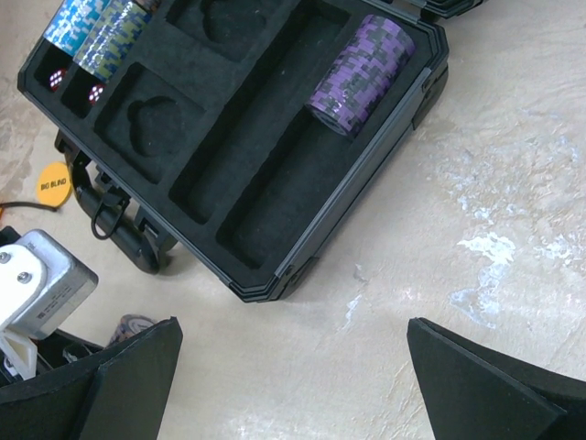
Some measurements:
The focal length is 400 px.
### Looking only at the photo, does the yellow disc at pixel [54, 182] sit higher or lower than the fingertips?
higher

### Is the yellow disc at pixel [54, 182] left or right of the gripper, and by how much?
24.5 centimeters to the left

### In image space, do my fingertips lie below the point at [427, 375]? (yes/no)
no

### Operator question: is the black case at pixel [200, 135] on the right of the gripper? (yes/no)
no

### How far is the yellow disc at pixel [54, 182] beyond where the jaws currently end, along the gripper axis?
24.6 centimeters

